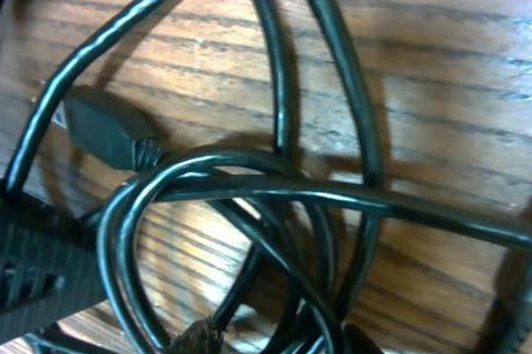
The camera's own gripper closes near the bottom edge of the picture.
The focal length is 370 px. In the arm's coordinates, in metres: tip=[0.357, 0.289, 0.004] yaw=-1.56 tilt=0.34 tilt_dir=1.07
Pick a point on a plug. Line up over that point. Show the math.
Plug: pixel (112, 132)
Where the gripper would land: (284, 339)
Error right in the image ≈ -0.044 m
Error up in the image ≈ 0.051 m
Image right, in the arm's axes = (cos(yaw), sin(yaw)) = (cos(-1.56), sin(-1.56)) = (0.011, -1.000)
Image up, in the arm's axes = (-sin(yaw), cos(yaw)) = (1.000, 0.011)
Move = error right × image right + error up × image up = -0.044 × (0.011, -1.000) + 0.051 × (1.000, 0.011) = (0.051, 0.045) m
Goal = tip + move = (0.357, 0.289) + (0.051, 0.045) = (0.408, 0.334) m
Distance to move = √(0.051² + 0.045²) = 0.068 m
Lined up already (within 0.02 m)? 0.068 ≥ 0.02, so no
